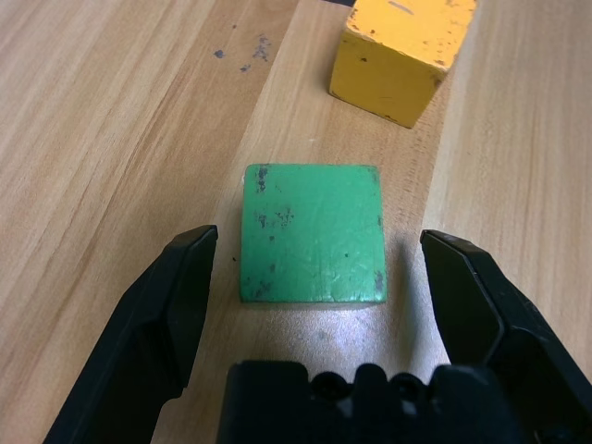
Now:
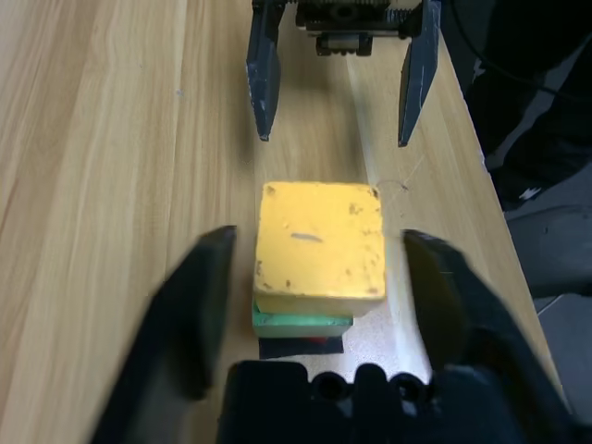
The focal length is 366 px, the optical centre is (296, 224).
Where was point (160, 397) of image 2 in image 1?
on the gripper
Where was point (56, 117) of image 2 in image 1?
out of view
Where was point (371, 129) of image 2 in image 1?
out of view
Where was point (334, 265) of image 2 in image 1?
moved
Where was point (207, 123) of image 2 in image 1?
out of view
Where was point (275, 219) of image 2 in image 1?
moved
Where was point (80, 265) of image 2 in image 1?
out of view
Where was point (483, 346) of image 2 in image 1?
on the gripper
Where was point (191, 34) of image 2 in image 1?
out of view
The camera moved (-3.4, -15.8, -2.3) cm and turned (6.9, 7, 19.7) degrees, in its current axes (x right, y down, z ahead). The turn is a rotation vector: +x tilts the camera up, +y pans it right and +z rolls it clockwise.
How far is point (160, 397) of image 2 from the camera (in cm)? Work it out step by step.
In image 1: it moves with the camera, so can't triangulate
Depth by eye ≈ 6.7 cm
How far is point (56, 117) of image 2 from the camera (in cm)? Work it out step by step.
In image 1: out of view, so can't triangulate
Depth by eye ≈ 28.1 cm
